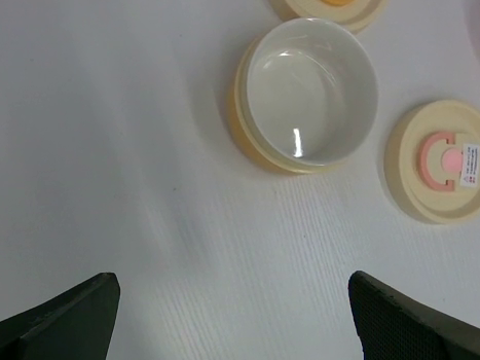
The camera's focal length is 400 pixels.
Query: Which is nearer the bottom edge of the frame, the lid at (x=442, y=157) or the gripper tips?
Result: The gripper tips.
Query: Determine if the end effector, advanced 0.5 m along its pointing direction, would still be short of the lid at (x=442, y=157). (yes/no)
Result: No.
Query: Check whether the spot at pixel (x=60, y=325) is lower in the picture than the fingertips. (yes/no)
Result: Yes.
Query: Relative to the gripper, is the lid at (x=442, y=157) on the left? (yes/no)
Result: No.
